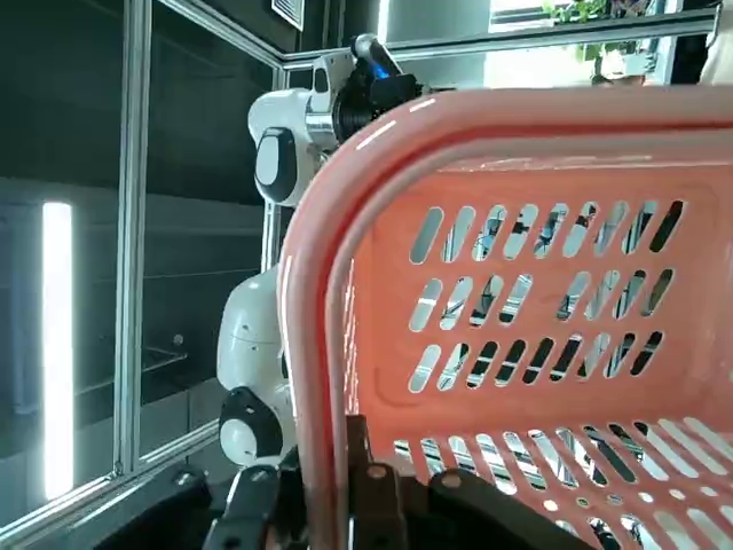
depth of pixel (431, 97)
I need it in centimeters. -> 8.8 centimeters
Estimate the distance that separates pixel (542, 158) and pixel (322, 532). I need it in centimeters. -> 9.9 centimeters
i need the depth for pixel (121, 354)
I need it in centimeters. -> 101.4 centimeters
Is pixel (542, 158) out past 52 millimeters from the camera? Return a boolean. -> true
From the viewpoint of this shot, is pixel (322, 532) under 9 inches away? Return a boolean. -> true
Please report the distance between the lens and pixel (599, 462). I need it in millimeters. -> 232 millimeters
